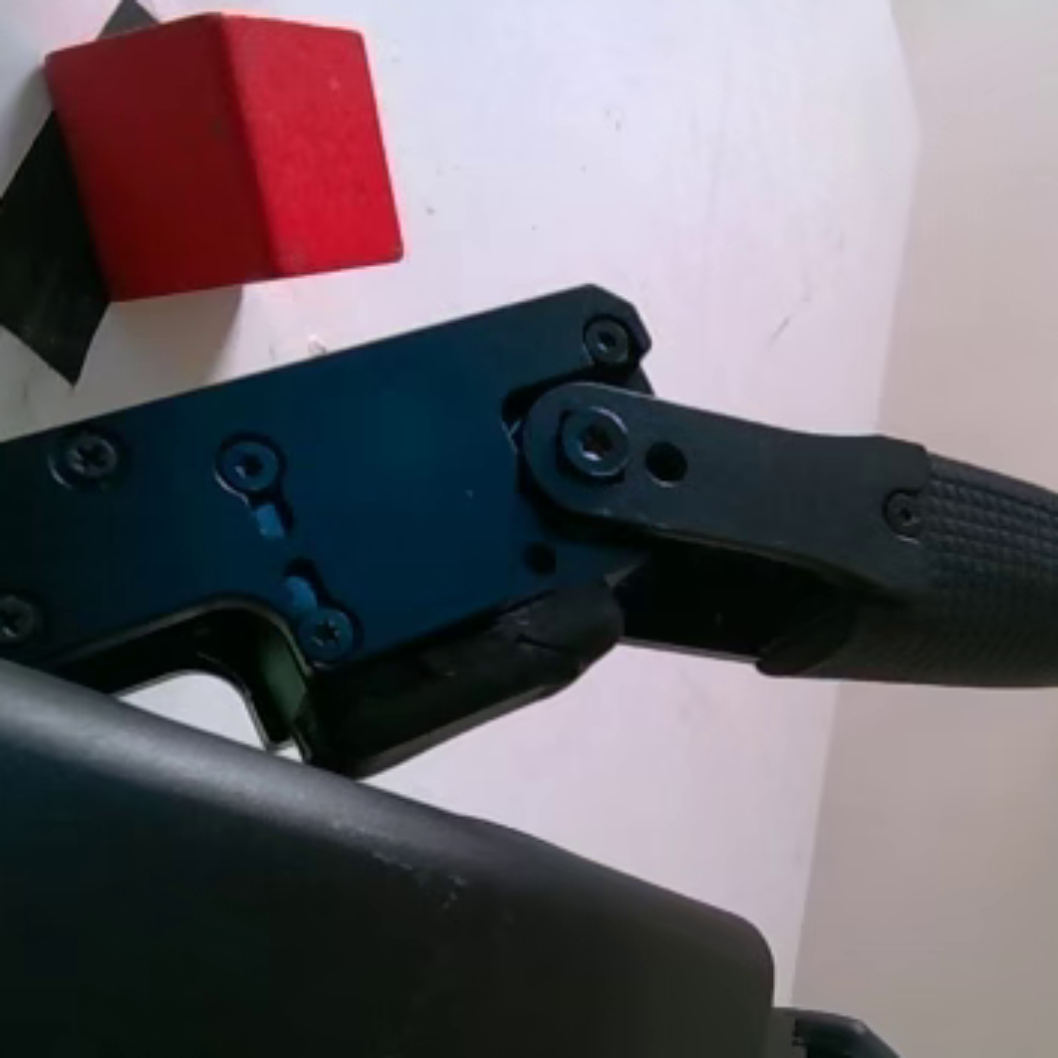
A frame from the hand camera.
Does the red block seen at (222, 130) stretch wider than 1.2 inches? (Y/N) Y
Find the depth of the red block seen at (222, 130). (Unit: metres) About 0.214 metres from the camera.
